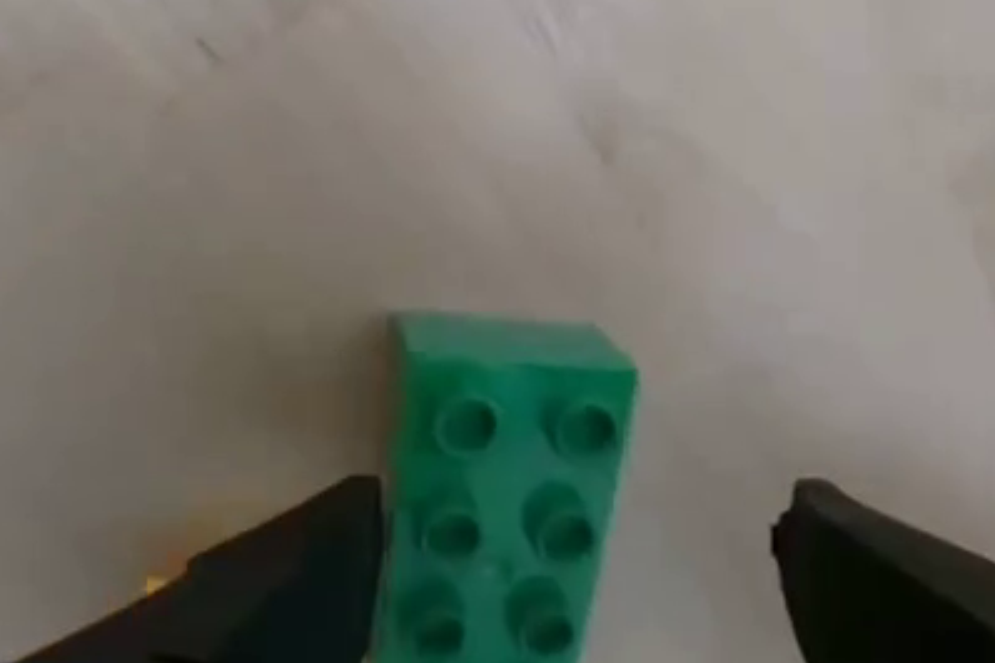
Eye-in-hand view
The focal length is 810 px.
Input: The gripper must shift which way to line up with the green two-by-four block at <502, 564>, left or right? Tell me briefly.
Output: To center on the green two-by-four block at <502, 564>, the arm must translate left.
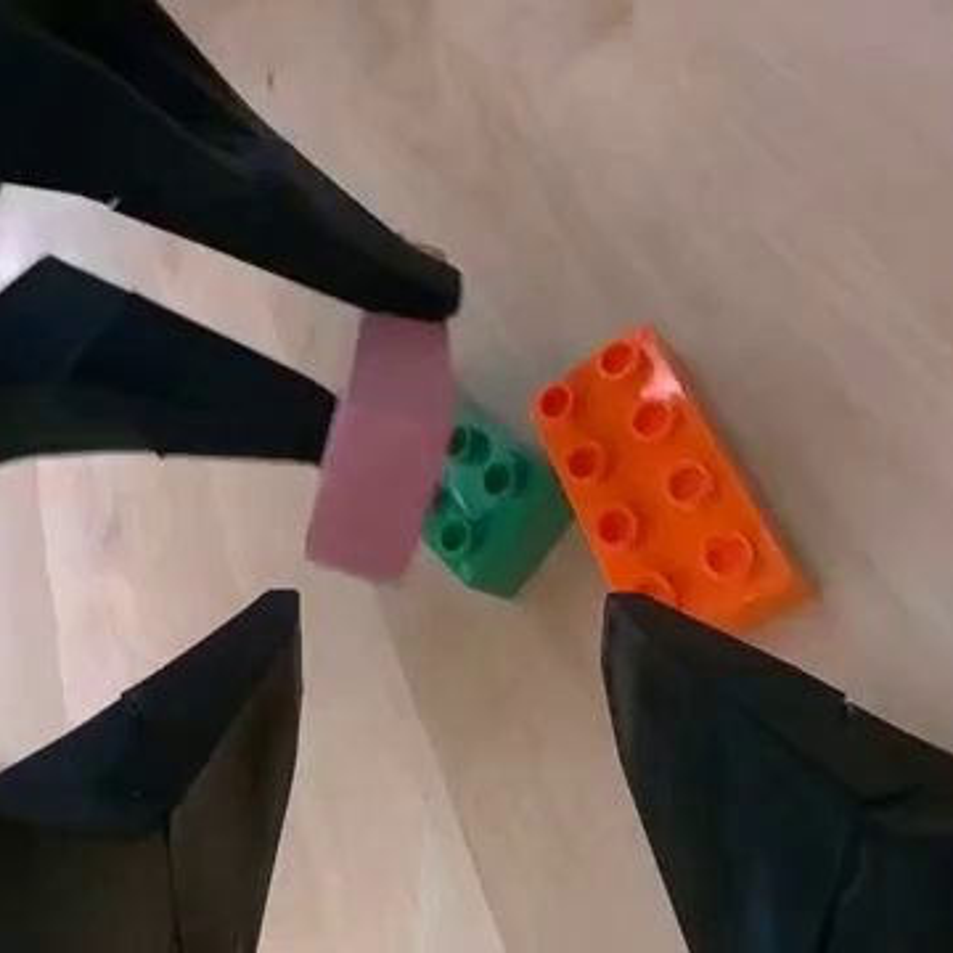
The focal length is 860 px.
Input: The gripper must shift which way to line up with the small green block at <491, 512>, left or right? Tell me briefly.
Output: To center on the small green block at <491, 512>, the arm must translate right.
